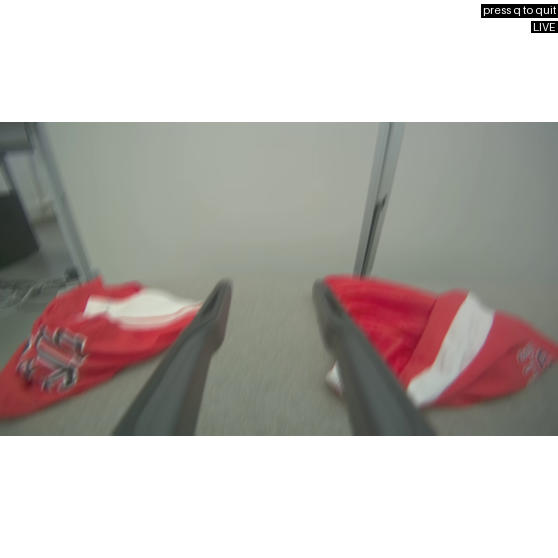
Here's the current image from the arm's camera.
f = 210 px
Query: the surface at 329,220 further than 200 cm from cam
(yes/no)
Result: no
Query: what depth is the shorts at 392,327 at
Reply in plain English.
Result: In camera coordinates, the shorts at 392,327 has a depth of 27.4 cm.
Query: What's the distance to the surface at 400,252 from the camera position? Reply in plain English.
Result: The distance from the camera to the surface at 400,252 is 71.3 cm.
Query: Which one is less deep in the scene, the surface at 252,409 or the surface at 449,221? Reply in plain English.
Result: When the surface at 252,409 and the surface at 449,221 are compared by distance to the camera, the closer is the surface at 252,409.
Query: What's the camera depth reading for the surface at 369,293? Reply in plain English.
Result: In this image, the depth of the surface at 369,293 is roughly 31.2 cm.
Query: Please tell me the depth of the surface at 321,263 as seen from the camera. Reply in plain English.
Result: Relative to the camera, the surface at 321,263 sits at a depth of 74.1 cm.
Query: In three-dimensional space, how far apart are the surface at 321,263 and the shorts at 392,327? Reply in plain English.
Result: Between the surface at 321,263 and the shorts at 392,327, the distance is 47.9 cm.
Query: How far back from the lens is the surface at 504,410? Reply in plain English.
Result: The distance from the camera to the surface at 504,410 is 19.2 cm.
